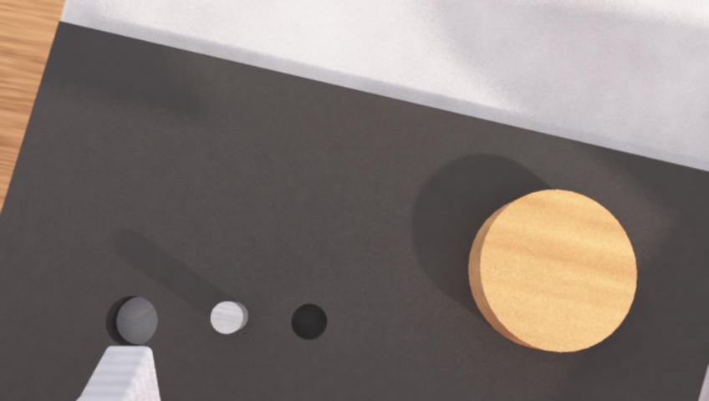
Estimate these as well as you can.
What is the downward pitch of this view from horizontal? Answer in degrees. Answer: 80
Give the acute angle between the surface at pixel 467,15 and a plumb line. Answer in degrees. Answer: 90
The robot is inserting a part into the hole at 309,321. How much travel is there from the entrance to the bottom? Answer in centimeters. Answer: 0.6
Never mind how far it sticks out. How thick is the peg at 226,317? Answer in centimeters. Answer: 0.7
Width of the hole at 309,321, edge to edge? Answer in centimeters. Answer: 0.9
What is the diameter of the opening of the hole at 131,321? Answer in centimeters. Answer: 1.3
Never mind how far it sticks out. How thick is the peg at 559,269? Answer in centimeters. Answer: 4.2
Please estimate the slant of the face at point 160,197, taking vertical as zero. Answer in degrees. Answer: 90
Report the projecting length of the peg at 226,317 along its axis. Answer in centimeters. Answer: 1.9
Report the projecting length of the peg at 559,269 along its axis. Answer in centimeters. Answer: 1.1
